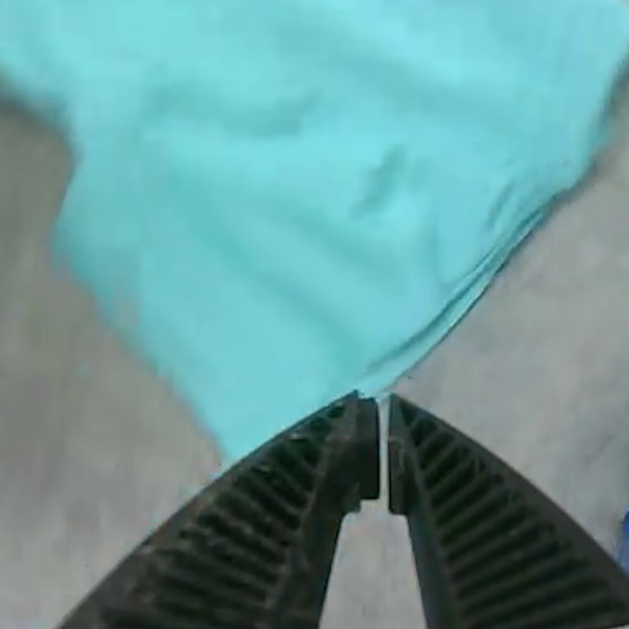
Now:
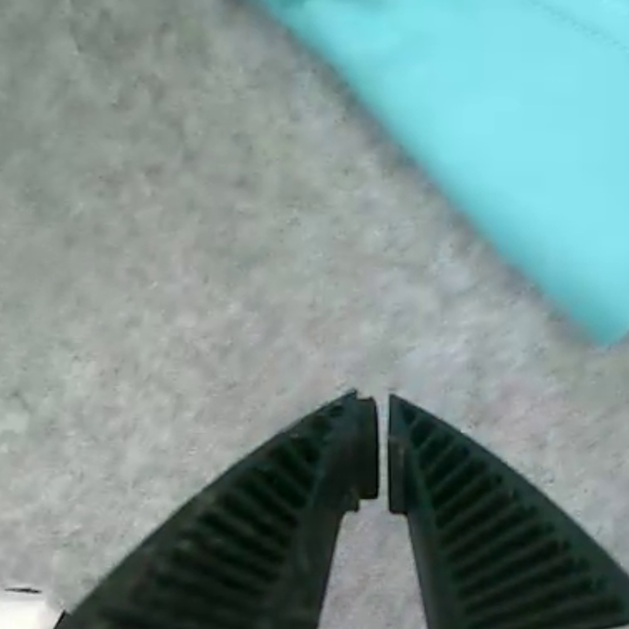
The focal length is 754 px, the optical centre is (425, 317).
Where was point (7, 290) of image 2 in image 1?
[28, 400]
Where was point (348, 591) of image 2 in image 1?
[373, 593]
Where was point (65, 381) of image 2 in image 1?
[88, 467]
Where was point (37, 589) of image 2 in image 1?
out of view
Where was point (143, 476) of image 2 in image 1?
hidden
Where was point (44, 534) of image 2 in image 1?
hidden
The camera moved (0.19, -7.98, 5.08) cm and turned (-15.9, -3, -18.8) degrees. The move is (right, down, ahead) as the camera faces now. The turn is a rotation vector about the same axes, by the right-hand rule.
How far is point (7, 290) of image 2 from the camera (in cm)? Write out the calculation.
In image 1: (28, 400)
Lens distortion: small
Without the rotation = (28, 400) rotated by (15.9, 3, 18.8) degrees = (94, 66)
Disparity in y = 66 - 290 = -224 px
Pixels from centre = 66 - 317 = -251 px
Depth = (focal length * move down - pixels from centre * move ahead) / disparity = (754 * (-7.98) - (-251) * 5.08) / (-224) = (-6016.92 - (-1275.08)) / (-224) = -4741.84 / (-224) = 21.2 cm
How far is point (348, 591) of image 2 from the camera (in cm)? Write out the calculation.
In image 1: (373, 593)
Lens distortion: small
Without the rotation = (373, 593) rotated by (15.9, 3, 18.8) degrees = (366, 352)
Disparity in y = 352 - 591 = -239 px
Pixels from centre = 352 - 317 = 35 px
Depth = (focal length * move down - pixels from centre * move ahead) / disparity = (754 * (-7.98) - 35 * 5.08) / (-239) = (-6016.92 - 177.8) / (-239) = -6194.72 / (-239) = 25.9 cm
